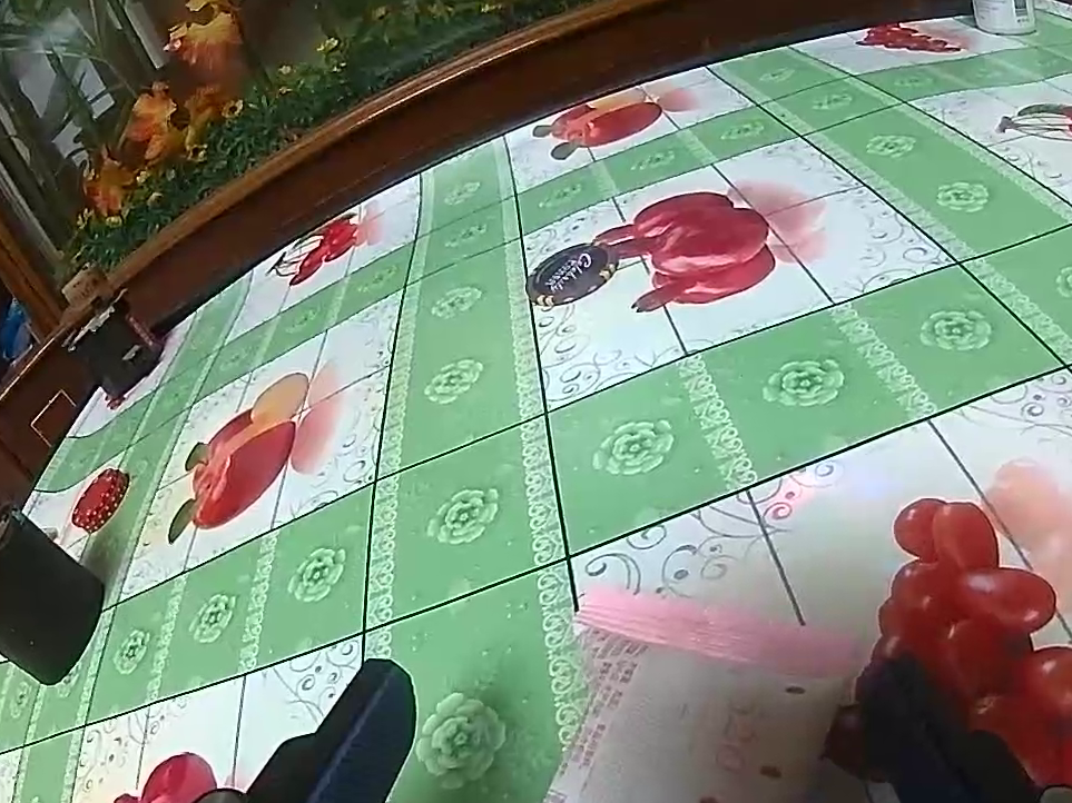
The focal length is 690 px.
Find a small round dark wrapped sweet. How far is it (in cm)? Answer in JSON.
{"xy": [574, 271], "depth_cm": 25.4}
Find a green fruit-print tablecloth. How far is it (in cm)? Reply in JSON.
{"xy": [784, 386], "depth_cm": 18.1}
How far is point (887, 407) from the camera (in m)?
0.17
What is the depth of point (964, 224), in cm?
20.9
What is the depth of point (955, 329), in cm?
17.7
